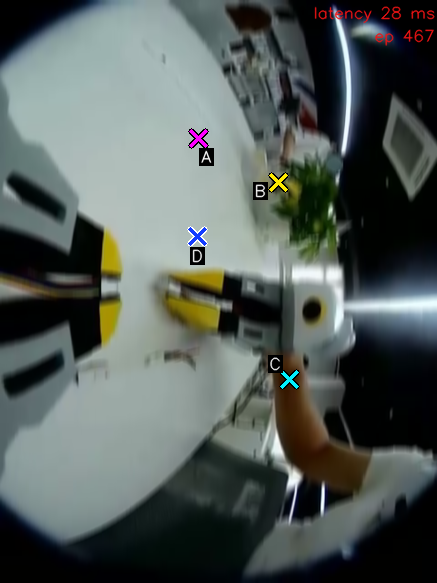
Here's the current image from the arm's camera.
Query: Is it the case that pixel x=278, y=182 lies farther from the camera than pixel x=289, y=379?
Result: Yes
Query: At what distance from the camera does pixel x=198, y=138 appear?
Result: 0.235 meters
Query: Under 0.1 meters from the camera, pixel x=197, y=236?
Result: No
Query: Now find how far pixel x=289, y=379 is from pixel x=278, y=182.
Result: 0.595 meters
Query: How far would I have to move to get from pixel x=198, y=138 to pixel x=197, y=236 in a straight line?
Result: 0.169 meters
